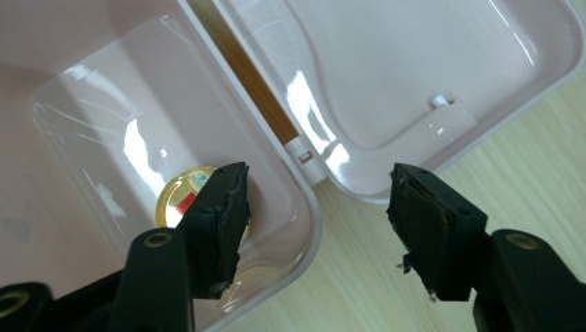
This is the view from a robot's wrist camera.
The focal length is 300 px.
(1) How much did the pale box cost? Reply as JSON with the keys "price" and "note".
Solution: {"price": null, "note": "The photo doesn't show what the box cost, so I can't tell."}
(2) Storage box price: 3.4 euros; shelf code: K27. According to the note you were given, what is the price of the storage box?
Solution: 3.4 euros
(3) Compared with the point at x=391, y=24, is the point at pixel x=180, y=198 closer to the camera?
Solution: no
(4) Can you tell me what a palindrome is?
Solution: A palindrome is a word or phrase that reads the same forwards and backwards, such as "level".
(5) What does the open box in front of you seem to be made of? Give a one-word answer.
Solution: Plastic
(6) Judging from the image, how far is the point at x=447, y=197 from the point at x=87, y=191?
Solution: 26.4 cm
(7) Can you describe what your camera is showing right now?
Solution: My black gripper jaws are above an open pale pink plastic box on a light wood-look surface, with a round gold-rimmed item inside the box.
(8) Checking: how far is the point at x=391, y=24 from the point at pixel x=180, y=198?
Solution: 17.5 cm
